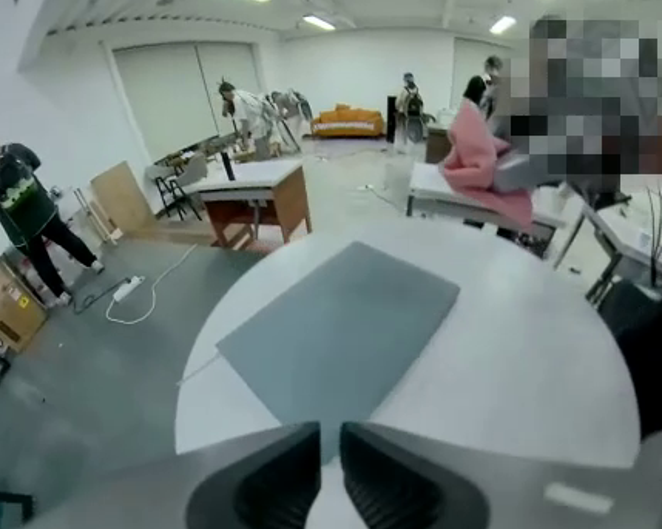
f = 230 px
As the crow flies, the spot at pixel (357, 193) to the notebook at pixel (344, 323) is three hundred centimetres.
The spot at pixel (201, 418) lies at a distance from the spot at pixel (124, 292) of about one hundred eighty-eight centimetres.
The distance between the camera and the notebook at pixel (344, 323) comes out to twenty-three centimetres.
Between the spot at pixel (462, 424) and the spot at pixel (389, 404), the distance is six centimetres.
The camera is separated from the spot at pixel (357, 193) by three hundred four centimetres.
